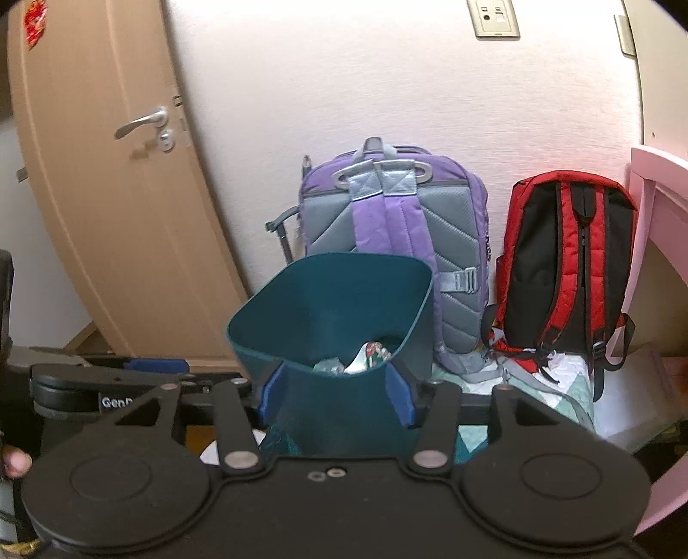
**Question:** Let me know whether the spot at pixel (x=349, y=523) is farther from the camera than 0.09 m.
**Answer:** nope

**Question:** please estimate depth for the spot at pixel (x=221, y=350)
(Unit: m)
**Answer:** 0.995 m

**Question:** Which is nearer in depth, the spot at pixel (x=435, y=150) or the spot at pixel (x=529, y=107)?
**Answer:** the spot at pixel (x=529, y=107)

**Question:** Tell me the distance from the camera to the spot at pixel (x=511, y=110). (Unit: m)
**Answer:** 0.444 m

